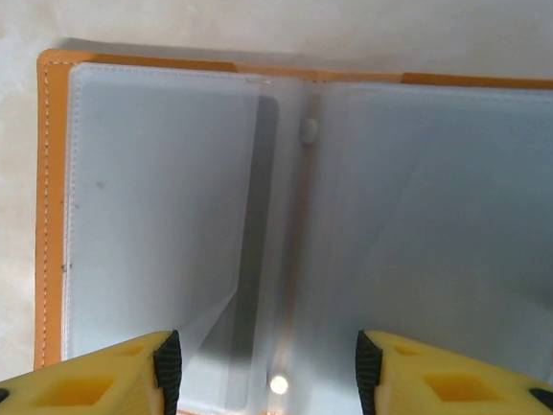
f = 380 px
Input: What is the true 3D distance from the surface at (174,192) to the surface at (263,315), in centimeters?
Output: Roughly 4.0 centimeters.
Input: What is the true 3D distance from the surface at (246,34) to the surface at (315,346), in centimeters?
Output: Roughly 8.4 centimeters.
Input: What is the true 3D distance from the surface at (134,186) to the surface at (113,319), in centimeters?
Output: Roughly 4.0 centimeters.
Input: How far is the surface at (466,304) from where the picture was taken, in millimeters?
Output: The depth is 89 millimeters.
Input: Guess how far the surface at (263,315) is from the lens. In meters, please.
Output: The depth is 0.100 meters.
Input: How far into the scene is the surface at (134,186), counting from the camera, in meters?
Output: I'd estimate 0.101 meters.
